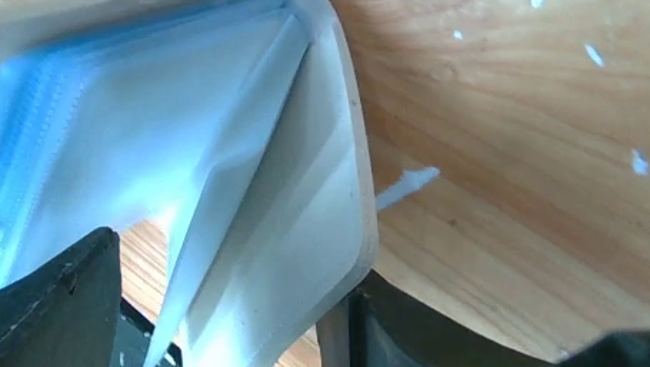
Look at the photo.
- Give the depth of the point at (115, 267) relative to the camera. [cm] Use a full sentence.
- The point at (115, 267) sits 13.4 cm from the camera.
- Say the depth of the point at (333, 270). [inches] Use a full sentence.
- In this image, the depth of the point at (333, 270) is roughly 4.5 in.
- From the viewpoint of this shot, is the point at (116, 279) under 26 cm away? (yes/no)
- Yes
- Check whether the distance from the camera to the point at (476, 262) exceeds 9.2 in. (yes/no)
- No
